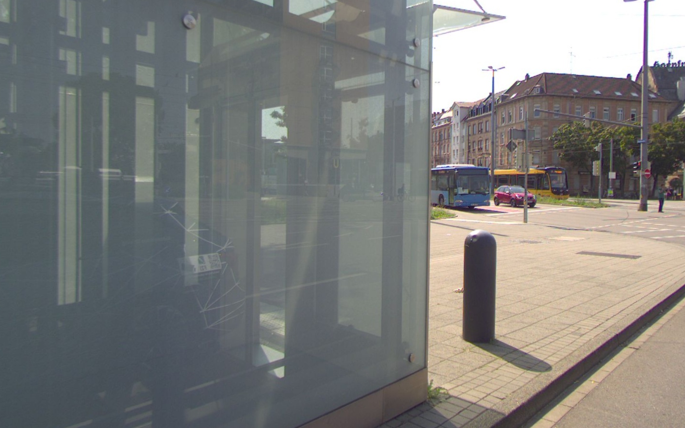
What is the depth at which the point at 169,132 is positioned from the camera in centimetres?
189

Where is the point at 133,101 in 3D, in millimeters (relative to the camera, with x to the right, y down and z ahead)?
(-781, -404, 1769)

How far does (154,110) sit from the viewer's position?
184 centimetres

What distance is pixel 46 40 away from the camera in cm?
156

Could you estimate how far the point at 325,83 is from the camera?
2.44 metres

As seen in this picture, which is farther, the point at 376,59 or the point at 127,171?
the point at 376,59

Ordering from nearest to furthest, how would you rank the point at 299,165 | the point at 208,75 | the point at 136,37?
the point at 136,37
the point at 208,75
the point at 299,165

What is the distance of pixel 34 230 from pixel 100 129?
0.39 meters

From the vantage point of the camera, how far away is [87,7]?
64.1 inches

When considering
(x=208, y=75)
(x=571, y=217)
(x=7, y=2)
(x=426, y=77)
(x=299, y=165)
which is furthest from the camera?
(x=571, y=217)

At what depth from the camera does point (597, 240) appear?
13.3 meters

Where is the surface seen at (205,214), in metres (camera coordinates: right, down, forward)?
(-0.57, 0.00, 2.00)

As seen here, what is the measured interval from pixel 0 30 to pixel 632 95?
90.1m

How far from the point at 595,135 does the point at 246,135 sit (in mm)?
73624

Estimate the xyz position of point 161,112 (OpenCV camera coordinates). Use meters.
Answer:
(-0.71, -0.38, 1.85)

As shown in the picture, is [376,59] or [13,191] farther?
[376,59]

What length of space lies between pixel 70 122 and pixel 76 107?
6 cm

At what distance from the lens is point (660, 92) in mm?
77281

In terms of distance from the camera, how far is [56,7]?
1568mm

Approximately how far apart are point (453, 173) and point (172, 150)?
3187cm

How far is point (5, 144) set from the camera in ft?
4.92

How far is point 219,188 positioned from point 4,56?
86cm

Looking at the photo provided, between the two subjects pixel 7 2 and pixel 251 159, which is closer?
pixel 7 2
